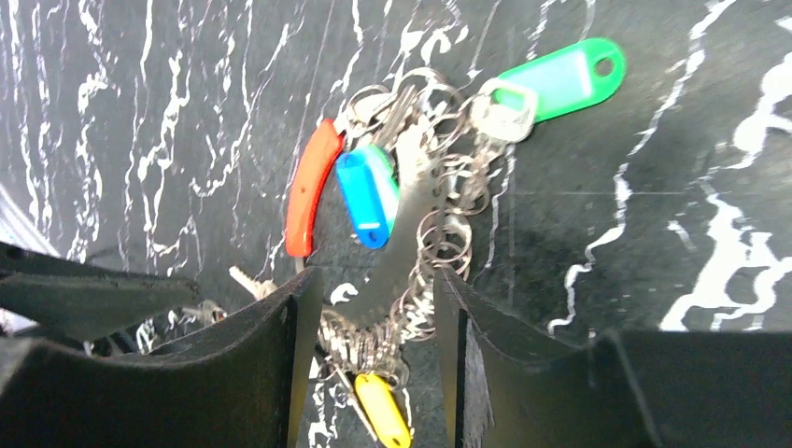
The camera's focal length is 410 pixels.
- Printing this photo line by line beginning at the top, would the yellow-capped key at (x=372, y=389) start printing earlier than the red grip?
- No.
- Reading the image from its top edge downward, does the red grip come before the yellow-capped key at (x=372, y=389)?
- Yes.
